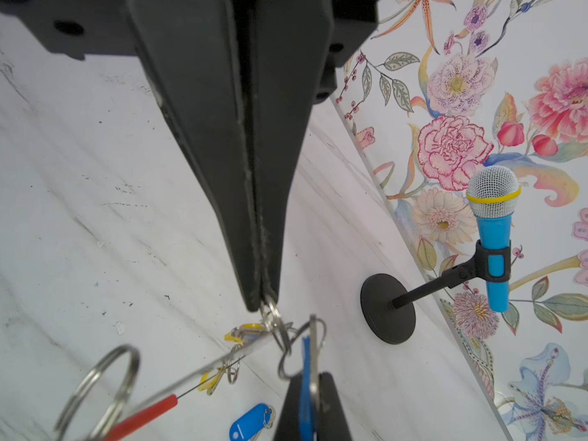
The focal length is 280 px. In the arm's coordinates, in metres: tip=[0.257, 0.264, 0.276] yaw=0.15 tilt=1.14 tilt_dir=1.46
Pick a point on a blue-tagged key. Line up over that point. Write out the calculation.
Blue-tagged key: pixel (246, 430)
Going straight down, the gripper lands at: (178, 419)
Offset right in the image ≈ 0.072 m
Offset up in the image ≈ -0.009 m
Image right, in the arm's axes = (cos(yaw), sin(yaw)) = (cos(0.15), sin(0.15)) = (0.989, 0.149)
Image up, in the arm's axes = (-sin(yaw), cos(yaw)) = (-0.149, 0.989)
Move = offset right · image right + offset up · image up = 0.072 · (0.989, 0.149) + (-0.009) · (-0.149, 0.989) = (0.073, 0.002) m
Goal = tip + move = (0.257, 0.264) + (0.073, 0.002) = (0.330, 0.266) m
Distance to move = √(0.073² + 0.002²) = 0.073 m
Lined up before moving (within 0.02 m)? 0.073 ≥ 0.02, so no
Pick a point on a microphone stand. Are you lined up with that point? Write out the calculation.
Microphone stand: pixel (386, 299)
Going straight down, the gripper lands at: (178, 419)
Offset right in the image ≈ 0.299 m
Offset up in the image ≈ 0.168 m
Image right, in the arm's axes = (cos(yaw), sin(yaw)) = (cos(0.15), sin(0.15)) = (0.989, 0.149)
Image up, in the arm's axes = (-sin(yaw), cos(yaw)) = (-0.149, 0.989)
Move = offset right · image right + offset up · image up = 0.299 · (0.989, 0.149) + 0.168 · (-0.149, 0.989) = (0.271, 0.211) m
Goal = tip + move = (0.257, 0.264) + (0.271, 0.211) = (0.528, 0.475) m
Distance to move = √(0.271² + 0.211²) = 0.343 m
Lined up (within 0.02 m)? 0.343 ≥ 0.02, so no
